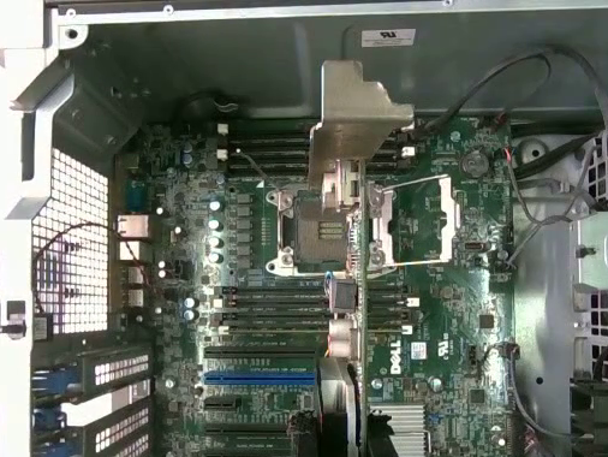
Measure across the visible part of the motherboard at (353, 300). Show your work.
Real size ≈ 29.8 cm
Edges: (129, 303), (511, 299)
Apparent size = √((511 - 129)² + (303 - 299)²) = 382 px
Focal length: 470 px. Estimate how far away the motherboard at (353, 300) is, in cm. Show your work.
Distance = focal length × real size / apparent size = 470 × 29.8 / 382 = 36.7 cm
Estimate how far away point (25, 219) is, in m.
0.233
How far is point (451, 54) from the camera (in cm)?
28.3
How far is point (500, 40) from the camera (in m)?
0.261
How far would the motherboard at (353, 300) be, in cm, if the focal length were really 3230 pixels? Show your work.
Distance = focal length × real size / apparent size = 3230 × 29.8 / 382 = 252.0 cm
